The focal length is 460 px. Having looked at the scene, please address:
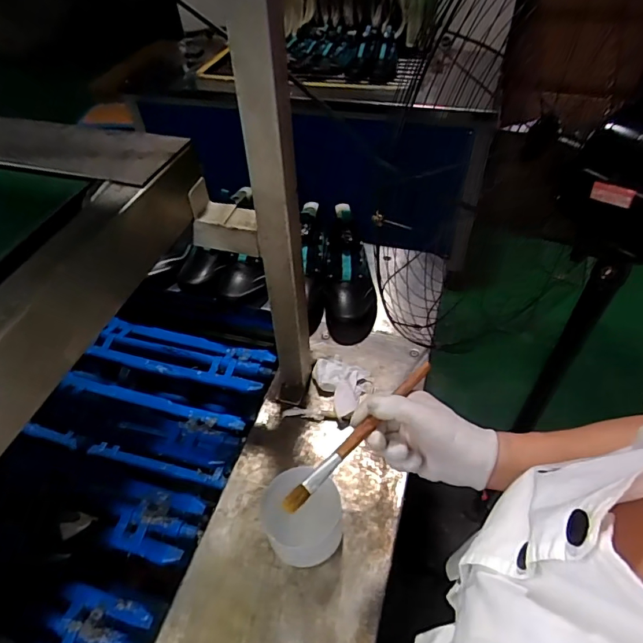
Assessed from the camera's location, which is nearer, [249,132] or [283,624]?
[249,132]

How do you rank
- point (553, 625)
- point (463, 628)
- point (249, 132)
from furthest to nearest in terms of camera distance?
point (249, 132) → point (463, 628) → point (553, 625)

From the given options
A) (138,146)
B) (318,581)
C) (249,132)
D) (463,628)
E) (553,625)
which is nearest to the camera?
(553,625)

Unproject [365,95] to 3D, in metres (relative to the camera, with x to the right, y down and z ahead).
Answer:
(0.146, -0.747, 1.520)

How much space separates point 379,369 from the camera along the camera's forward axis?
76.4 cm

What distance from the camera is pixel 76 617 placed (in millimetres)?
571

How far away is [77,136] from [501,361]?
122.1cm

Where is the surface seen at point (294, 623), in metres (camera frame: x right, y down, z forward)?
(-0.031, 0.344, 0.524)

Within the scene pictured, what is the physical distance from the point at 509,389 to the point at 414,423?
3.755 ft

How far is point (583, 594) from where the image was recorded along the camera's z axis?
0.231 m

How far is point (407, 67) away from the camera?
1769mm

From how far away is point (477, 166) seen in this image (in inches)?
60.46

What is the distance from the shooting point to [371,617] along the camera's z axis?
52.4cm

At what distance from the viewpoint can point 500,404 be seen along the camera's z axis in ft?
4.798

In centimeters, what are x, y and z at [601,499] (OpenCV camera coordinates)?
(13.6, 8.7, 22.4)

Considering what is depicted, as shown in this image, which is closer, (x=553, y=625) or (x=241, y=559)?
(x=553, y=625)

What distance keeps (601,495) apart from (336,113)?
151.5cm

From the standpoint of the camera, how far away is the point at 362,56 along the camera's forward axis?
1.767 metres

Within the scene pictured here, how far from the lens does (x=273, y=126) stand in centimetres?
44.2

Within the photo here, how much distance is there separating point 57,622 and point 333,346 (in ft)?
1.748

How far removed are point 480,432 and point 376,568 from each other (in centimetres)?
25.6

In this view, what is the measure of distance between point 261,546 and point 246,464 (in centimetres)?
11.7

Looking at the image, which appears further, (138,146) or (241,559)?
(241,559)
